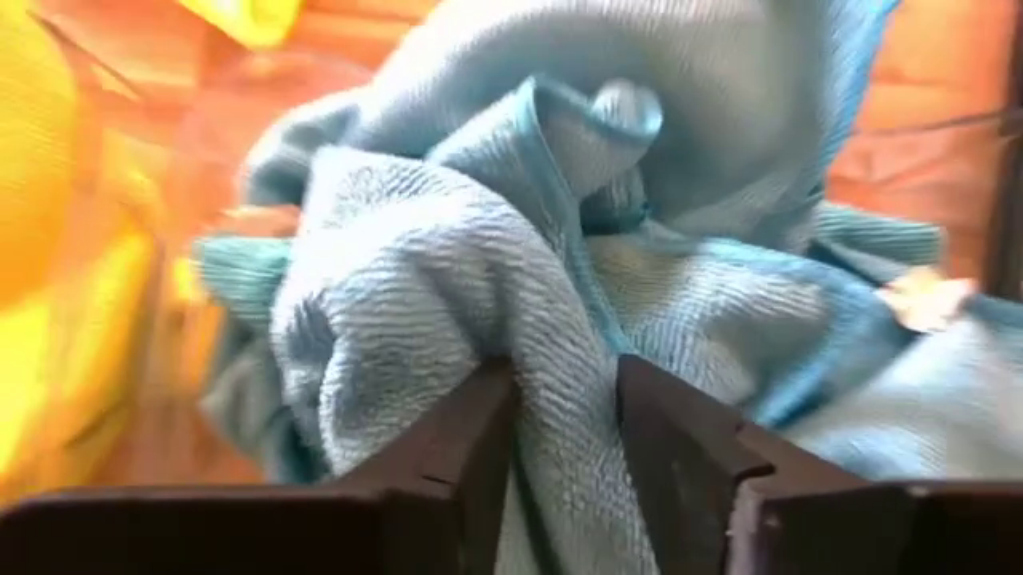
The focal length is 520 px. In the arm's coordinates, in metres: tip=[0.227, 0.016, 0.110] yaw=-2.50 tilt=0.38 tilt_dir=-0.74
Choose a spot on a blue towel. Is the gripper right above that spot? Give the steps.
Blue towel: at (555, 189)
Going straight down, the gripper lands at: (571, 376)
Offset right in the picture ≈ -0.004 m
Offset up in the picture ≈ 0.040 m
Picture right, in the arm's axes = (cos(yaw), sin(yaw)) = (cos(-2.50), sin(-2.50)) = (-0.801, -0.598)
Picture up, in the arm's axes = (-sin(yaw), cos(yaw)) = (0.598, -0.801)
Move = offset right * picture right + offset up * picture up = -0.004 * (-0.801, -0.598) + 0.040 * (0.598, -0.801) = (0.027, -0.030) m
Target = tip + move = (0.227, 0.016) + (0.027, -0.030) = (0.254, -0.014) m
Length of the move = sqrt(0.027^2 + (-0.030)^2) = 0.040 m
Lined up (within 0.02 m)? 0.040 >= 0.02, so no
